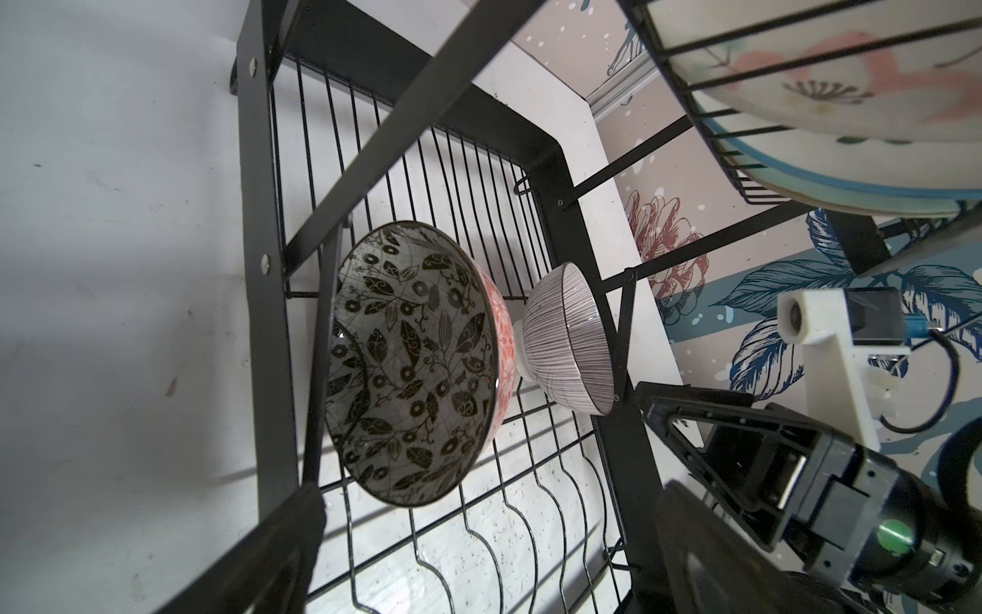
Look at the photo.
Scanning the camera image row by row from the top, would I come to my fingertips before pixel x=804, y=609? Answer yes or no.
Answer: yes
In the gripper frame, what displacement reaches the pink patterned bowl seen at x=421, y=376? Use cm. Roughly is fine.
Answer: 4 left, 4 down, 10 forward
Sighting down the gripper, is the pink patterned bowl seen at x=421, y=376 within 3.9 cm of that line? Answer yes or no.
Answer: no
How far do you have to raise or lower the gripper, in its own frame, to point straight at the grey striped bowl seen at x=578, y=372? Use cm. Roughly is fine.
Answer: 5 down
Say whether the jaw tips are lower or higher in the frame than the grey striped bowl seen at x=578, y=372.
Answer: lower
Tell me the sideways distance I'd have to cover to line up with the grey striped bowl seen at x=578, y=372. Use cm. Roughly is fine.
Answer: 6 right
